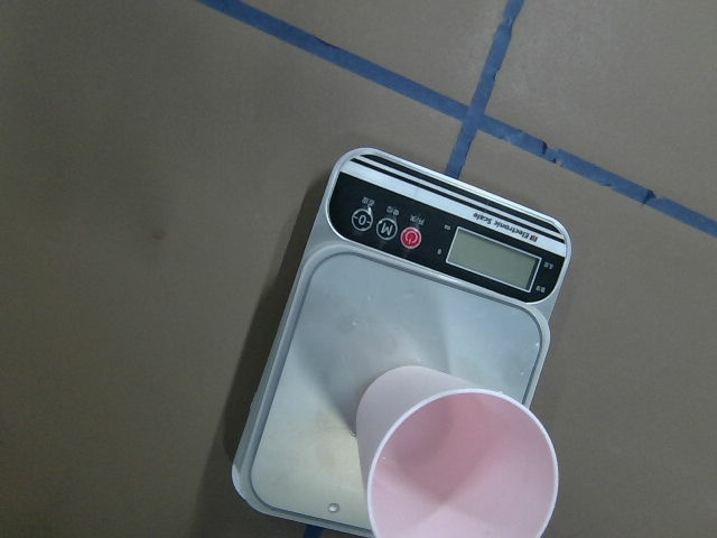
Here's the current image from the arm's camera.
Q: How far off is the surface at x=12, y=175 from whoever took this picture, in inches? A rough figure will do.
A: 11 inches.
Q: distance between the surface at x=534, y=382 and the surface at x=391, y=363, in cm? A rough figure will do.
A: 8 centimeters.
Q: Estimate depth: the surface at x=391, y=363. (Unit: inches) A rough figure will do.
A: 11 inches.
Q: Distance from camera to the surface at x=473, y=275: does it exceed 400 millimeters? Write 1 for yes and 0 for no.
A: 0
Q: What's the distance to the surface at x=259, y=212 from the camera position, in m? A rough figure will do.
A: 0.30 meters.
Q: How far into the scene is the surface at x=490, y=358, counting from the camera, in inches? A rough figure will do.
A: 12 inches.
